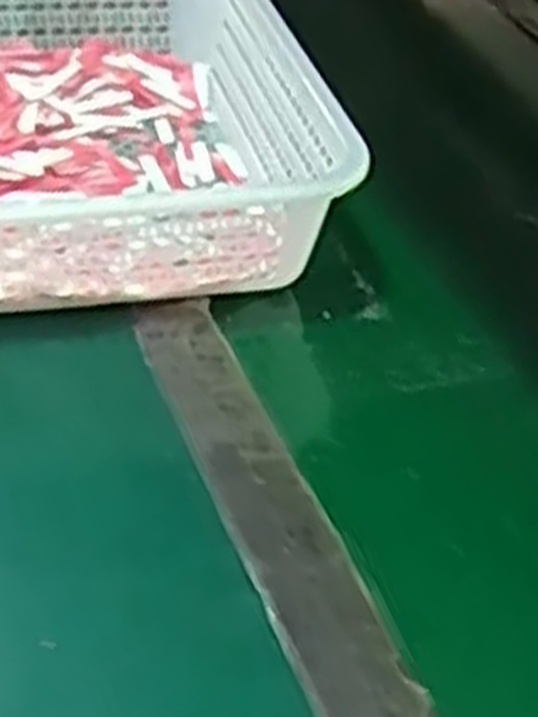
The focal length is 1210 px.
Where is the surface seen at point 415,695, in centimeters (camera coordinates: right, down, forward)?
(5.9, 13.6, 47.6)

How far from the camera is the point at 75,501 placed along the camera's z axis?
0.581m

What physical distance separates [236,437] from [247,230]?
11.4 centimetres

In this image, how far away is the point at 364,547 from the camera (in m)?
0.552

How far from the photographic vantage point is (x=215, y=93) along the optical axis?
35.53 inches

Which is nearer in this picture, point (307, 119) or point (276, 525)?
point (276, 525)

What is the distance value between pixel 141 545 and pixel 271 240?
209 millimetres

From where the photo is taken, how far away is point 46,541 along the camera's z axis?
1.784 feet

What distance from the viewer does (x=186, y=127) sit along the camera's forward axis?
0.861m

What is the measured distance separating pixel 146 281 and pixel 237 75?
279 mm

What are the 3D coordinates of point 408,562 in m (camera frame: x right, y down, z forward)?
(0.065, 0.095, 0.556)

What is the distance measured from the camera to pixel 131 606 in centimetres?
50.2

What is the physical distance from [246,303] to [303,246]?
49 millimetres

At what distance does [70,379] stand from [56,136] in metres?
0.227

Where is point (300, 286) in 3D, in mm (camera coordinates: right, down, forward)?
(18, -41, 714)

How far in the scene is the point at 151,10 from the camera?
0.914 meters

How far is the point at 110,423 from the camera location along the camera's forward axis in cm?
62.1

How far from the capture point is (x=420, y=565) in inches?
21.93

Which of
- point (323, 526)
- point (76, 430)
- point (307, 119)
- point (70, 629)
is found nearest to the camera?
point (70, 629)

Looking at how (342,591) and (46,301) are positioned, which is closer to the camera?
(342,591)

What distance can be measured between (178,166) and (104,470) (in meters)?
0.301

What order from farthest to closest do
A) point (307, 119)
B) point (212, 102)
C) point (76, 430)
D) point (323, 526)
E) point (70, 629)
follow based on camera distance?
point (212, 102)
point (307, 119)
point (76, 430)
point (323, 526)
point (70, 629)

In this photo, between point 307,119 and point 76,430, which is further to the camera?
point 307,119
